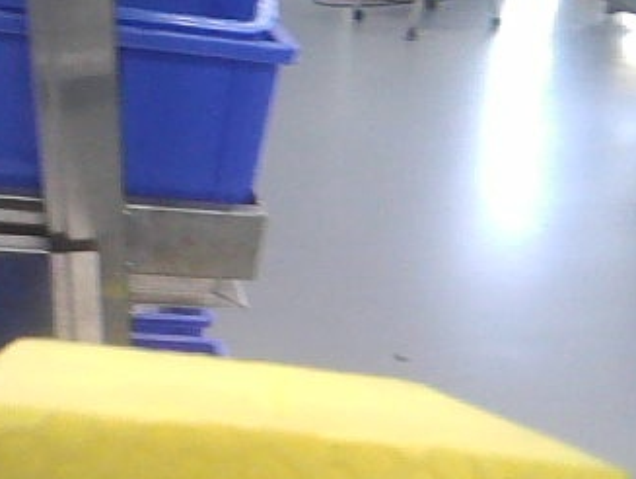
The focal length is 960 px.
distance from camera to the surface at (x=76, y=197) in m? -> 0.745
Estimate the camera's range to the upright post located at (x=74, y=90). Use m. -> 0.701
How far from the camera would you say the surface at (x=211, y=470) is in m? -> 0.076
